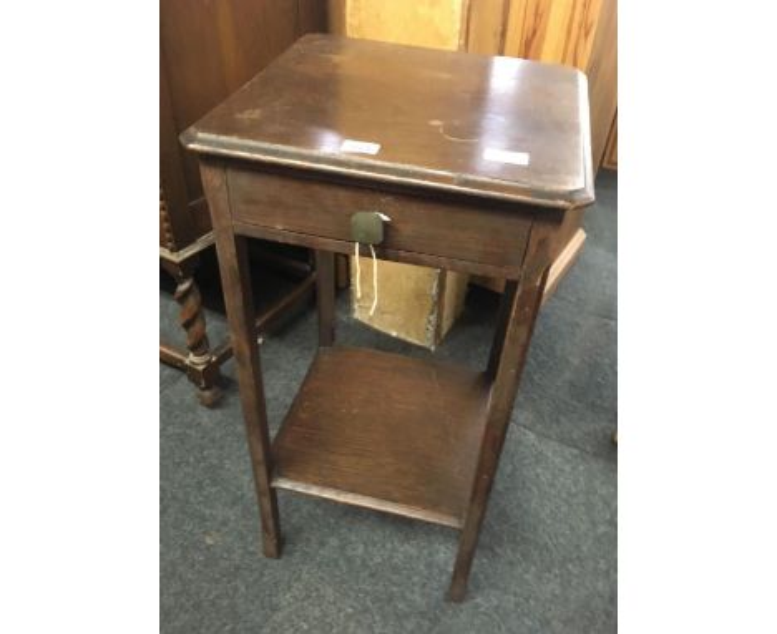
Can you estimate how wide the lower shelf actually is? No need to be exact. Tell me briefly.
About 31 centimetres across.

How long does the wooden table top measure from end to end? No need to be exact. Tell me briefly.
45 centimetres, roughly.

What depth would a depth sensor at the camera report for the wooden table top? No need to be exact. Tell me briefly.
It's about 93 centimetres away.

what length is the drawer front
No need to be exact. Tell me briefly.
around 32 centimetres

